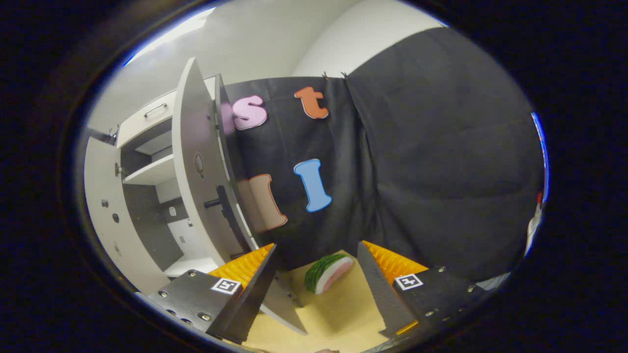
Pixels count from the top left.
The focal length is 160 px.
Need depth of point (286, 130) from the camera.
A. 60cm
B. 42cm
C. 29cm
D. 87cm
D.

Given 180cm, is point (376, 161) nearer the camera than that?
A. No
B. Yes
B.

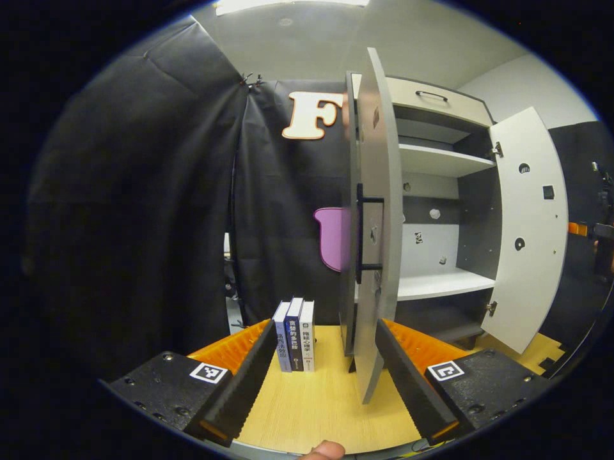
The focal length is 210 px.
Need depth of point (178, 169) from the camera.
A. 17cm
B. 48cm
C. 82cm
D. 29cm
B.

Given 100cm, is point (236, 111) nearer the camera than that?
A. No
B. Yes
B.

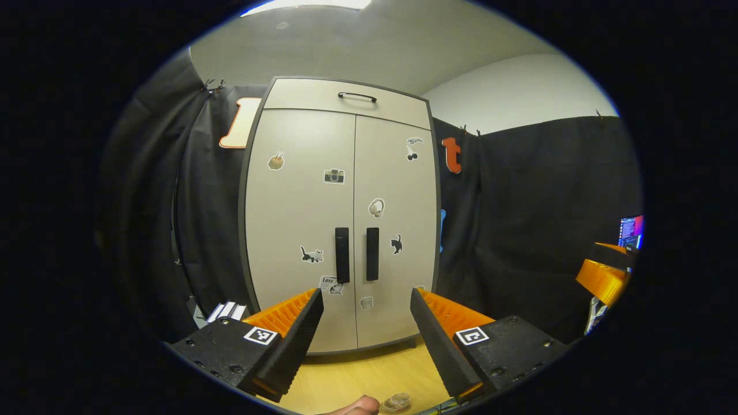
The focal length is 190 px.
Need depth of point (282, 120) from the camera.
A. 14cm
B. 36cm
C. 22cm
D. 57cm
B.

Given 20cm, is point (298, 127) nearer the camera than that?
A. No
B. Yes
A.

